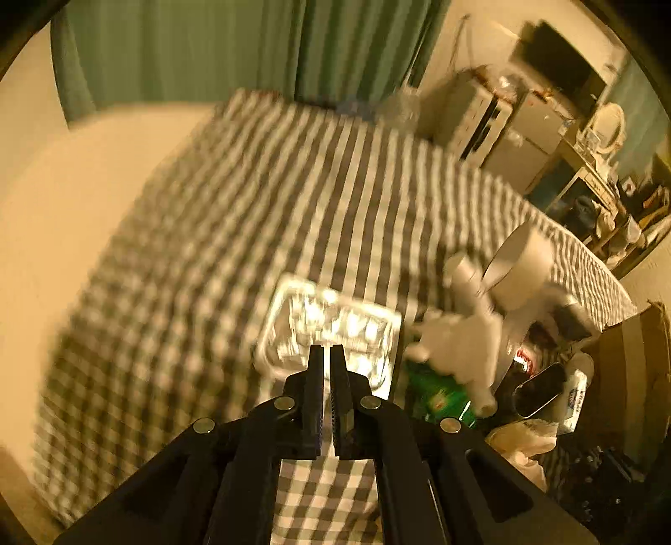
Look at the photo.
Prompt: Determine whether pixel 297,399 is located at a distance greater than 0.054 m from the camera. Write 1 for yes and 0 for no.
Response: 1

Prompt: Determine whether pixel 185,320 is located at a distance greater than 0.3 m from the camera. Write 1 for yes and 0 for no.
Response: 0

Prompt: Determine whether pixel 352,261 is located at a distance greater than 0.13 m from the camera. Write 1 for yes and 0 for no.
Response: 1

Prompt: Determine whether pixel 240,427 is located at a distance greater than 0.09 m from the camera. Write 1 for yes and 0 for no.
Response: 0

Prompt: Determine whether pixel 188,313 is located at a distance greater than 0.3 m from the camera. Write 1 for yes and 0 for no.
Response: 0

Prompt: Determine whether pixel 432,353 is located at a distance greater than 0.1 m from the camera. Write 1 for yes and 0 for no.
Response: 1

